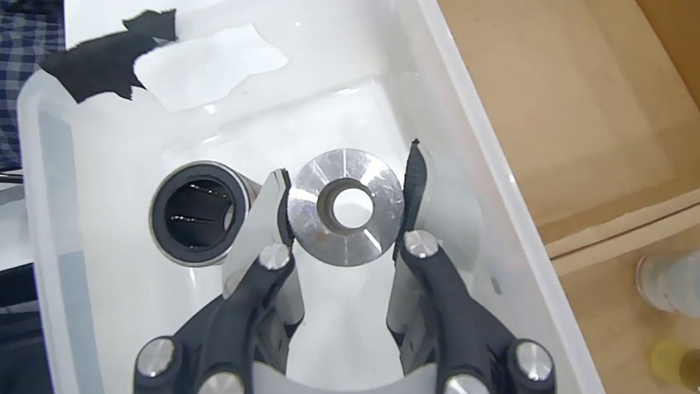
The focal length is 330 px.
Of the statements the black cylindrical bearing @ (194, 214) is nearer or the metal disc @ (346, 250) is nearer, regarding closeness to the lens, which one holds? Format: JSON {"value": "the metal disc is nearer"}
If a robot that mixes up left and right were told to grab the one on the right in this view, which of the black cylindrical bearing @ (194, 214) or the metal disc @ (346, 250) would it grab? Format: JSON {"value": "the black cylindrical bearing"}
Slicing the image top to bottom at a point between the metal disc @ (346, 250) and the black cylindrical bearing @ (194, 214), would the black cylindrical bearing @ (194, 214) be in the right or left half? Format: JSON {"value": "left"}
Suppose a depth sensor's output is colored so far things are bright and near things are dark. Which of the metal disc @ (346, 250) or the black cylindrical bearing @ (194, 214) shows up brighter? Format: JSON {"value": "the black cylindrical bearing"}
